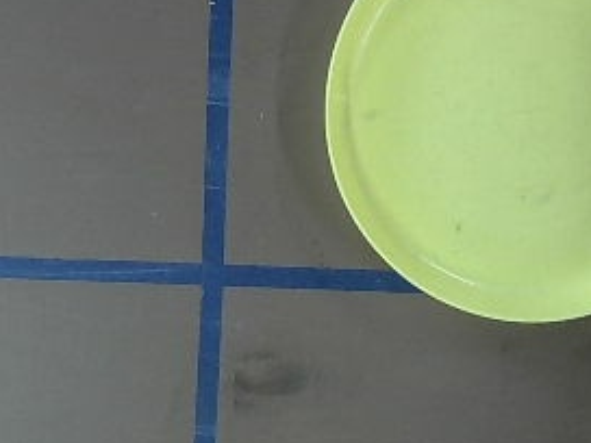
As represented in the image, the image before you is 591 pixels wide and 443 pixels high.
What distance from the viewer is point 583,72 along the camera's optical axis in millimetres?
460

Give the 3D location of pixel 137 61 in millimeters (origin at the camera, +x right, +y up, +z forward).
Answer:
(-70, 71, 446)

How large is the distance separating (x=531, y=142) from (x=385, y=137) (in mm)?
65

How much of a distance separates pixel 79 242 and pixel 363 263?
0.426 ft

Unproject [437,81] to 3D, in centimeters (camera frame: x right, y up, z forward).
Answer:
(6.2, 6.1, 45.4)

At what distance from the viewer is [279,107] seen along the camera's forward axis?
45.3 centimetres

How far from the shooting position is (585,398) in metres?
0.475

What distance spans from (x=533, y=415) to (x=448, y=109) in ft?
0.483

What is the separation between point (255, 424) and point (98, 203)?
12.5 cm

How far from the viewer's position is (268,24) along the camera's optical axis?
450 millimetres

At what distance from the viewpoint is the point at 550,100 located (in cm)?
46.0

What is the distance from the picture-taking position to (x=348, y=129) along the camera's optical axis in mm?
449

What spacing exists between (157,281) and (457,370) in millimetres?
144

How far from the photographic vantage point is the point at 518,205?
18.16 inches

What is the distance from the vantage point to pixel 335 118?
444 millimetres

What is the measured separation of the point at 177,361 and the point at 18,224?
9.6 cm

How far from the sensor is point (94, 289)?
1.483ft

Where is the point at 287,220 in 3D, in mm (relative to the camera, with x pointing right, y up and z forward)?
(-4, 0, 457)
